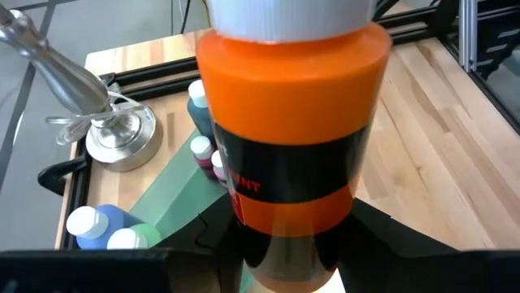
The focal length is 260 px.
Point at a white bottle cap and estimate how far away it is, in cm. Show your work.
Pixel: (127, 239)
Opposite edges: (110, 238), (145, 238)
Size in the image = 145 − 110 = 35 px
True size ≈ 3.0 cm
Depth = focal length × true size ÷ size in the image = 260 × 3.0 ÷ 35 = 22.3 cm
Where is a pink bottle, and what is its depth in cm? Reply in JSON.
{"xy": [201, 146], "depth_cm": 35.4}
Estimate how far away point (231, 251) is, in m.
0.072
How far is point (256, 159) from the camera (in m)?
0.057
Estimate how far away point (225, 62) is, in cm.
4.8
